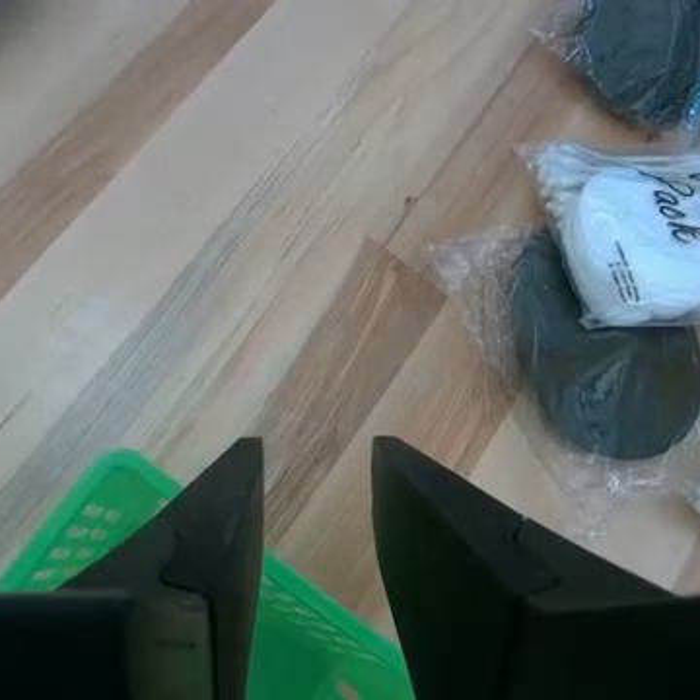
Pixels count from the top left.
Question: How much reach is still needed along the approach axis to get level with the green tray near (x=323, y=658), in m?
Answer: around 0.067 meters

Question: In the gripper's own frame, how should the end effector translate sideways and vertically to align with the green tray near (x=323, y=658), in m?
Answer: right by 0.008 meters; down by 0.112 meters

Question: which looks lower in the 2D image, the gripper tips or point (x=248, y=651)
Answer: point (x=248, y=651)

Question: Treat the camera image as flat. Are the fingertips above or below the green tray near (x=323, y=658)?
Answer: above

